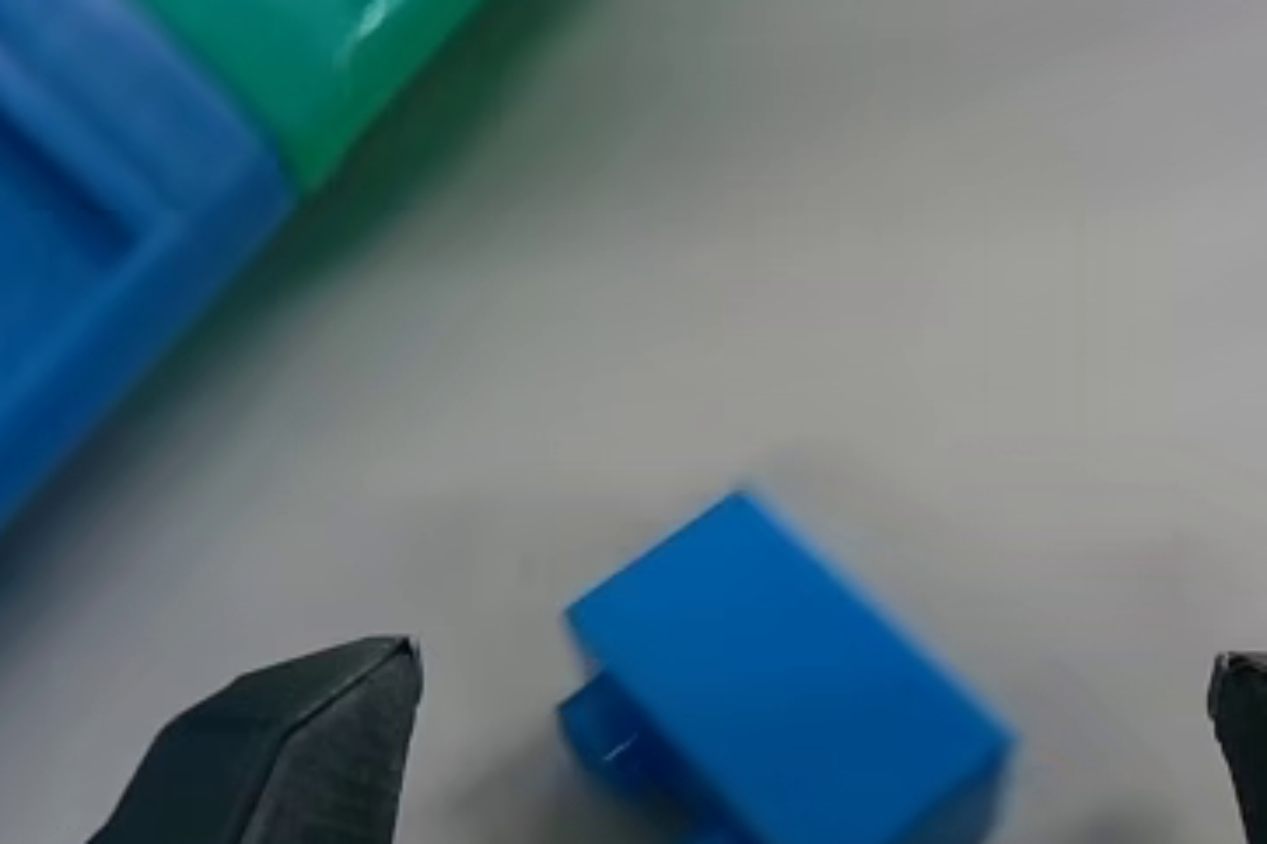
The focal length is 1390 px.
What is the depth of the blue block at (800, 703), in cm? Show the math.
Real span ≈ 2.3 cm
Opposite edges: (669, 815), (893, 624)
Span in pixels = √((893 - 669)² + (815 - 624)²) = 294 px
Distance from the camera = focal length · real span / span in pixels = 1390 · 2.3 / 294 = 10.9 cm
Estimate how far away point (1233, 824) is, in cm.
10.6
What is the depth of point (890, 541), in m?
0.125
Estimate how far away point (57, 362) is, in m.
0.107
